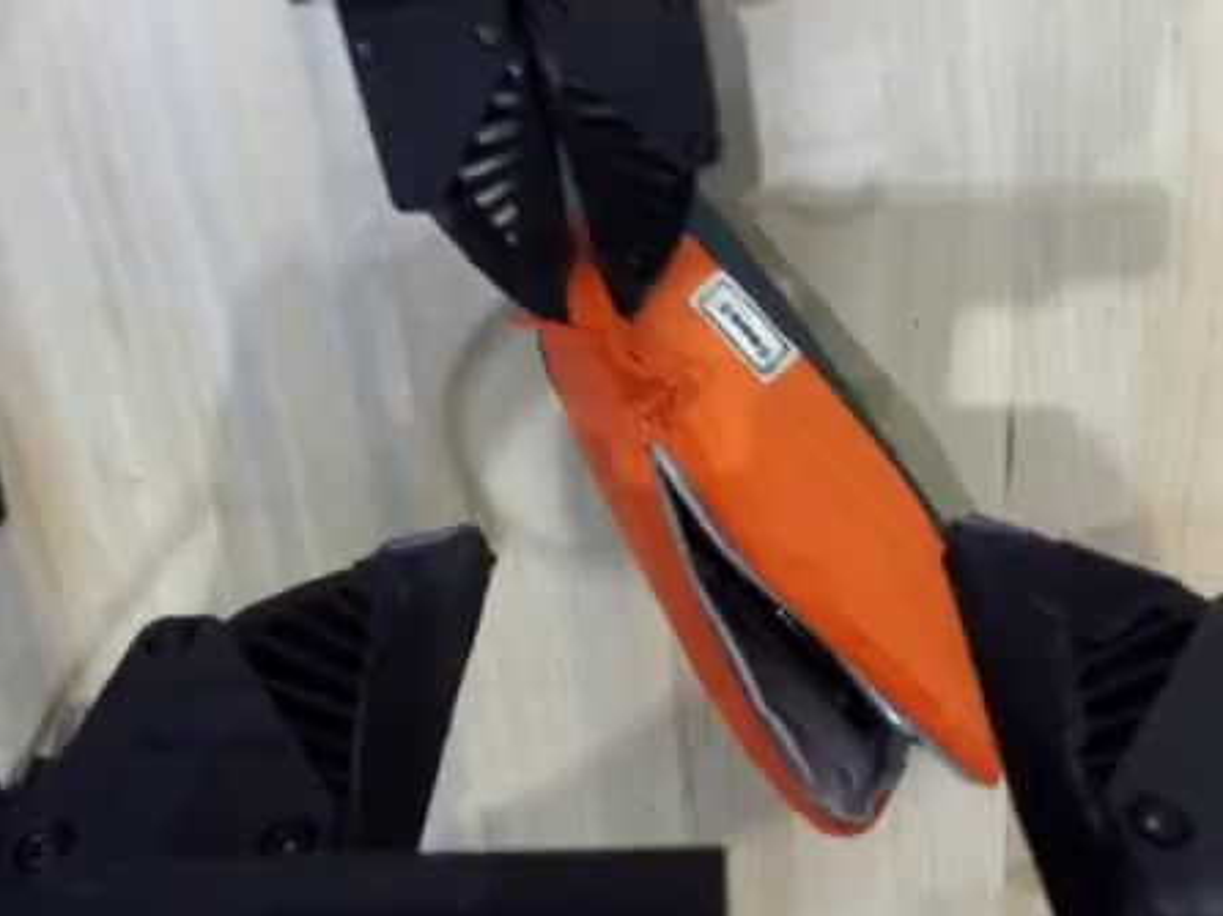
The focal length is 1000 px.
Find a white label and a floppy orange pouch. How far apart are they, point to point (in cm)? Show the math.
White label: pixel (728, 305), depth ≈ 31.6 cm
Floppy orange pouch: pixel (763, 495), depth ≈ 29.3 cm
Gap across the image ≈ 6.0 cm
Depth gap = 31.6 − 29.3 = 2.3 cm
Distance = √(gap across the image² + depth gap²) = √(6.0² + 2.3²) = 6.4 cm
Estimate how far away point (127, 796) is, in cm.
11.7
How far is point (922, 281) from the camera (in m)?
0.360
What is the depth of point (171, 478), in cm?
40.5
